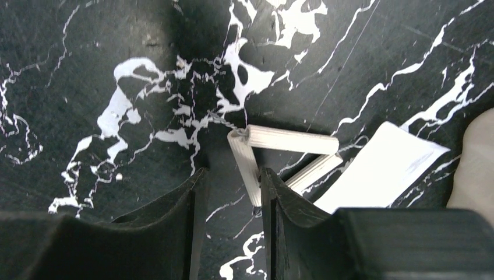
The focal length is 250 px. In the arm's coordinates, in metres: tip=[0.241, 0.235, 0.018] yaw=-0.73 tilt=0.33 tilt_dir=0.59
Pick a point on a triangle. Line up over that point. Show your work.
Triangle: pixel (291, 140)
Where the gripper would land: (233, 166)
Gap right in the picture ≈ 0.032 m
Gap up in the picture ≈ 0.022 m
Picture right, in the arm's axes = (cos(yaw), sin(yaw)) = (cos(-0.73), sin(-0.73)) = (0.745, -0.667)
Picture up, in the arm's axes = (-sin(yaw), cos(yaw)) = (0.667, 0.745)
Move = gap right · picture right + gap up · picture up = 0.032 · (0.745, -0.667) + 0.022 · (0.667, 0.745) = (0.039, -0.005) m
New position = tip + move = (0.241, 0.235) + (0.039, -0.005) = (0.280, 0.230) m
Length of the move = √(0.039² + (-0.005)²) = 0.039 m
Lined up already (within 0.02 m)? 0.039 ≥ 0.02, so no
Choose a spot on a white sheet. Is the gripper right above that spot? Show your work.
White sheet: pixel (378, 172)
Where the gripper would land: (233, 166)
Gap right in the picture ≈ 0.095 m
Gap up in the picture ≈ -0.010 m
Picture right, in the arm's axes = (cos(yaw), sin(yaw)) = (cos(-0.73), sin(-0.73)) = (0.745, -0.667)
Picture up, in the arm's axes = (-sin(yaw), cos(yaw)) = (0.667, 0.745)
Move = gap right · picture right + gap up · picture up = 0.095 · (0.745, -0.667) + (-0.010) · (0.667, 0.745) = (0.064, -0.071) m
New position = tip + move = (0.241, 0.235) + (0.064, -0.071) = (0.305, 0.164) m
Length of the move = √(0.064² + (-0.071)²) = 0.096 m
Lined up (within 0.02 m)? 0.096 ≥ 0.02, so no
